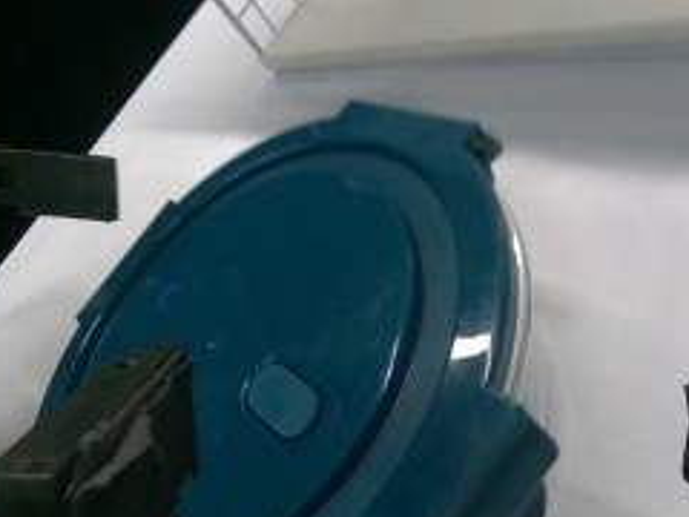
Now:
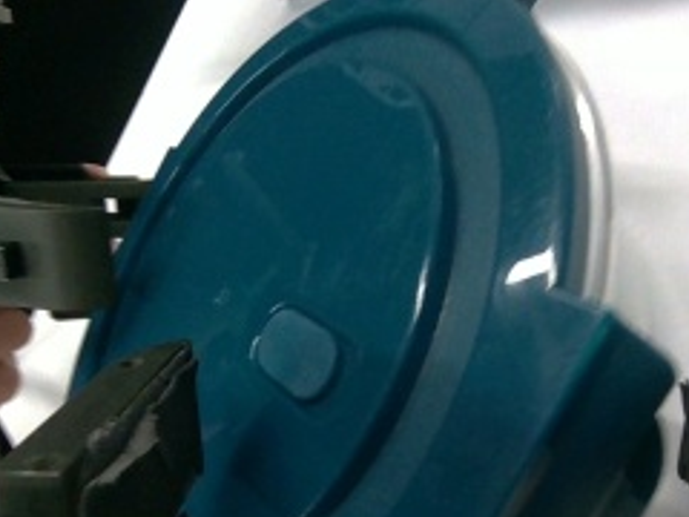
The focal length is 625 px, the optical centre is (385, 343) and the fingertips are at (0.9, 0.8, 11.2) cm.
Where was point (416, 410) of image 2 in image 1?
[376, 456]
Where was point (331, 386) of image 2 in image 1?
[310, 430]
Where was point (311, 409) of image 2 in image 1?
[291, 446]
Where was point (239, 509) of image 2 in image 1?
out of view
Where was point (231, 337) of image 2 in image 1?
[224, 377]
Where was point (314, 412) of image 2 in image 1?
[294, 448]
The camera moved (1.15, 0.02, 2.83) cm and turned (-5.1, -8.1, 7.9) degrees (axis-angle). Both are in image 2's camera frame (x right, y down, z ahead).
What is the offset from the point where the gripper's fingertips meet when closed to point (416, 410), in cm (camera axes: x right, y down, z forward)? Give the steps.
Same point in image 1: (376, 456)
Lens distortion: small
With the camera's turn undone = (376, 456) rotated by (5.1, 8.1, -7.9) degrees = (476, 394)
Disparity in x = 476 − 416 = 60 px
Pixels from centre = 476 − 385 = 91 px
Depth = (focal length × move right − pixels from centre × move ahead) / disparity = (625 × 1.15 − 91 × 2.83) / 60 = (718.75 − 257.53) / 60 = 461.22 / 60 = 7.7 cm
Right of the camera = (x − centre x) × depth / focal length = (416 − 385) × 7.7 / 625 = 0.4 cm
Down from the camera = (y − centre y) × depth / focal length = (410 − 343) × 7.7 / 625 = 0.8 cm
From the fingertips = (right, down, depth) − fingertips = (0.4, 0.8, 7.7) − (0.9, 0.8, 11.2) = (-0.5, 0.0, -3.5) cm
Would closing now pinch that exact spot? maybe
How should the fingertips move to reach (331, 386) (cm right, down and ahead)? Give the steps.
Same point in image 1: (310, 430)
Lens distortion: small
With the camera's turn undone = (310, 430) rotated by (5.1, 8.1, -7.9) degrees = (407, 377)
Disparity in x = 407 − 331 = 76 px
Pixels from centre = 407 − 385 = 22 px
Depth = (focal length × move right − pixels from centre × move ahead) / disparity = (625 × 1.15 − 22 × 2.83) / 76 = (718.75 − 62.26) / 76 = 656.49 / 76 = 8.6 cm
Right of the camera = (x − centre x) × depth / focal length = (331 − 385) × 8.6 / 625 = -0.7 cm
Down from the camera = (y − centre y) × depth / focal length = (386 − 343) × 8.6 / 625 = 0.6 cm
From the fingertips = (right, down, depth) − fingertips = (-0.7, 0.6, 8.6) − (0.9, 0.8, 11.2) = (-1.6, -0.2, -2.6) cm
Would closing now pinch that exact spot? yes
